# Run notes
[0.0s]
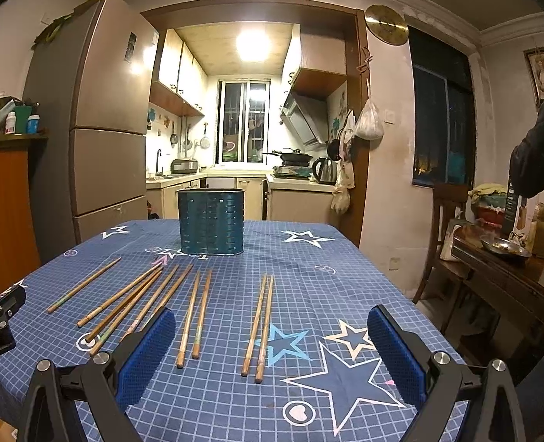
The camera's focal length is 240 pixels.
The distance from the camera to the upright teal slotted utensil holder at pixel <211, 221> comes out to 0.50 meters.
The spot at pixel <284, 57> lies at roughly 2.51 meters from the camera.
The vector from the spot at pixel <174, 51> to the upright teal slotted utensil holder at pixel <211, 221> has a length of 2.23 meters.
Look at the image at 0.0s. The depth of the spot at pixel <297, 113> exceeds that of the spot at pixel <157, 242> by 1.79 meters.
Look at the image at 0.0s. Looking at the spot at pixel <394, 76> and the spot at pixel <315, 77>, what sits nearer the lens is the spot at pixel <394, 76>.
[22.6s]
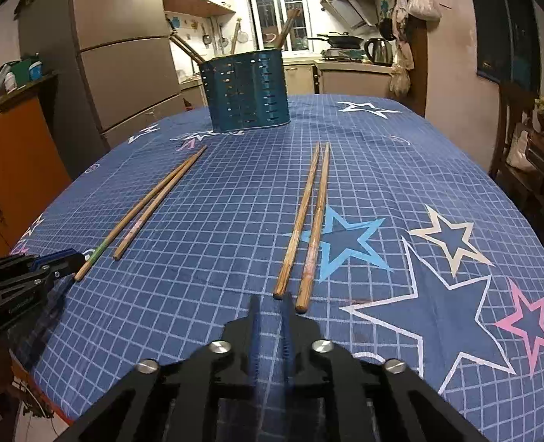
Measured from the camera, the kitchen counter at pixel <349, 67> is 1.21 meters away.
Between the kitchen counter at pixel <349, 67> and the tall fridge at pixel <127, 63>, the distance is 1.22 meters.
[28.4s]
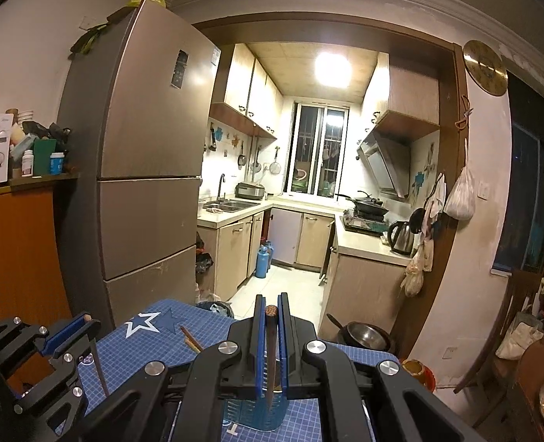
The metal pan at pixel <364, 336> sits 1.33 meters from the camera.
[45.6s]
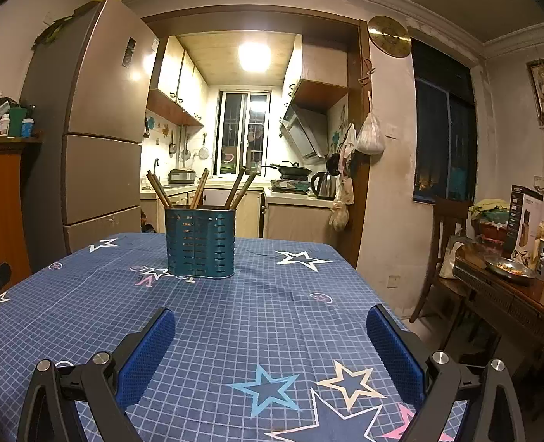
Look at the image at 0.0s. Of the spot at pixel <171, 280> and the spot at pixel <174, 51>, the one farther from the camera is the spot at pixel <174, 51>.
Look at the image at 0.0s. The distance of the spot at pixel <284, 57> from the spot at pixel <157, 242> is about 2.91 meters.
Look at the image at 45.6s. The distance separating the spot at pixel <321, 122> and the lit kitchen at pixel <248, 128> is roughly 1.62 meters.
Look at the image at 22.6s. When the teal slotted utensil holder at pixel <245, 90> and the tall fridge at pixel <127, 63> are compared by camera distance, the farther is the tall fridge.
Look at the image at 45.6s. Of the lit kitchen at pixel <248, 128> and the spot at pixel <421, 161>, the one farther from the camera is the lit kitchen at pixel <248, 128>.
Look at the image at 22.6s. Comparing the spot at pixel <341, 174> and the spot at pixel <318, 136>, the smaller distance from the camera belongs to the spot at pixel <341, 174>.
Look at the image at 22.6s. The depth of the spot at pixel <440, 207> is 0.18 meters.
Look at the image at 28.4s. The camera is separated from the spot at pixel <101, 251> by 0.65 meters.
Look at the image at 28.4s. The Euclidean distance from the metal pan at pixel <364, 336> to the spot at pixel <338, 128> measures 2.79 meters.
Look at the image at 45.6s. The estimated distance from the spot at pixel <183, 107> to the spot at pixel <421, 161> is 2.34 meters.
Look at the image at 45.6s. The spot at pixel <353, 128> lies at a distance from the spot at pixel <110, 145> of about 1.38 meters.
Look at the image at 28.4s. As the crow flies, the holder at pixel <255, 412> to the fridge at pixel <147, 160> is 0.84 meters.
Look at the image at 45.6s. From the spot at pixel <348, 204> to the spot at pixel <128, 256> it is 1.26 meters.
